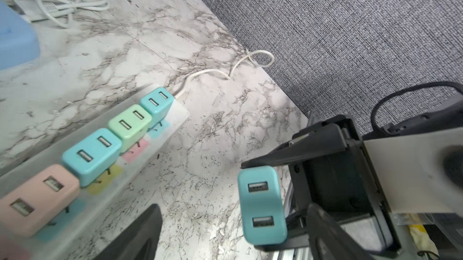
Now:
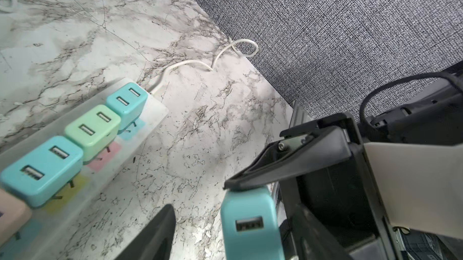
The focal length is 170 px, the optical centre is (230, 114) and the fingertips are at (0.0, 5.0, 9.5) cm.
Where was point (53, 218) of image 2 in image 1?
[93, 199]
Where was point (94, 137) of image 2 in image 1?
[130, 131]
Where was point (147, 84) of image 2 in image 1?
[171, 90]
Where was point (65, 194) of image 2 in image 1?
[103, 180]
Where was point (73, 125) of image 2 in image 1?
[115, 120]
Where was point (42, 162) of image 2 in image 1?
[91, 148]
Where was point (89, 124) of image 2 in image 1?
[127, 120]
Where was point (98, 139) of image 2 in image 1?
[133, 133]
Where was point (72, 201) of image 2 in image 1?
[108, 186]
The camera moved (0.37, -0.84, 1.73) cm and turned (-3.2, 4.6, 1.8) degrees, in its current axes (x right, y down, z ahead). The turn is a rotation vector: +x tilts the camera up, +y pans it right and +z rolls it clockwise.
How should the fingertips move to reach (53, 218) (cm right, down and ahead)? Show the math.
In image 1: (93, 199)
Lens distortion: small
Corrected for the turn = (93, 199) rotated by (3.2, -4.6, -1.8) degrees = (76, 198)
Parallax in x = 76 − 53 = 23 px
Pixels from centre = 76 − 230 = -154 px
Depth = (focal length × move right − pixels from centre × move ahead) / parallax = (170 × 0.37 − (-154) × 1.73) / 23 = (62.9 − (-266.42)) / 23 = 329.32 / 23 = 14.3 cm
Right of the camera ≈ -15.0 cm
Down from the camera ≈ 8.2 cm
From the fingertips = (right, down, depth) − fingertips = (-15.0, 8.2, 14.3) − (0.0, 5.0, 9.5) = (-15.0, 3.2, 4.8) cm
Between the fingers? no
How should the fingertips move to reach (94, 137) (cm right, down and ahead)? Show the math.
In image 1: (130, 131)
Lens distortion: small
Corrected for the turn = (130, 131) rotated by (3.2, -4.6, -1.8) degrees = (112, 126)
Parallax in x = 112 − 94 = 18 px
Pixels from centre = 112 − 230 = -118 px
Depth = (focal length × move right − pixels from centre × move ahead) / parallax = (170 × 0.37 − (-118) × 1.73) / 18 = (62.9 − (-204.14)) / 18 = 267.04 / 18 = 14.8 cm
Right of the camera ≈ -11.9 cm
Down from the camera ≈ 1.8 cm
From the fingertips = (right, down, depth) − fingertips = (-11.9, 1.8, 14.8) − (0.0, 5.0, 9.5) = (-11.9, -3.2, 5.3) cm
Between the fingers? no
